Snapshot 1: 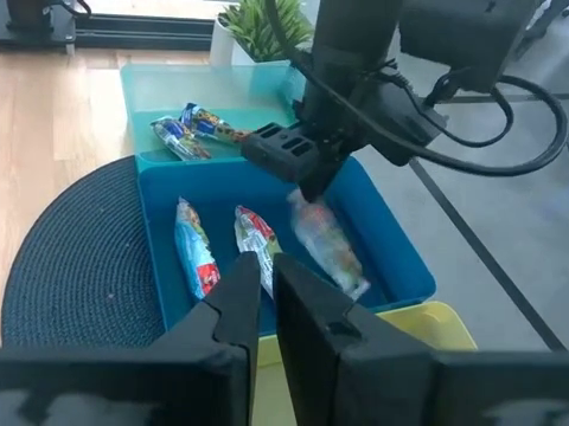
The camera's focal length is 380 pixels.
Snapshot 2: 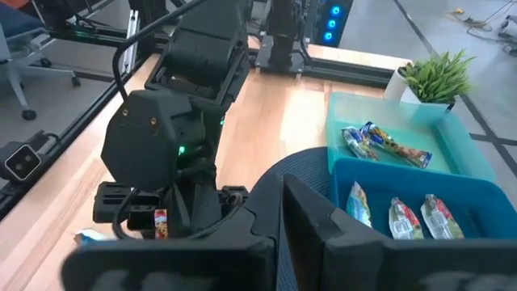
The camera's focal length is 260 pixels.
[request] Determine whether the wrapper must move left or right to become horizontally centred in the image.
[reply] Left.
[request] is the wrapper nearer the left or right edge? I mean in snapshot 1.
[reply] Left.
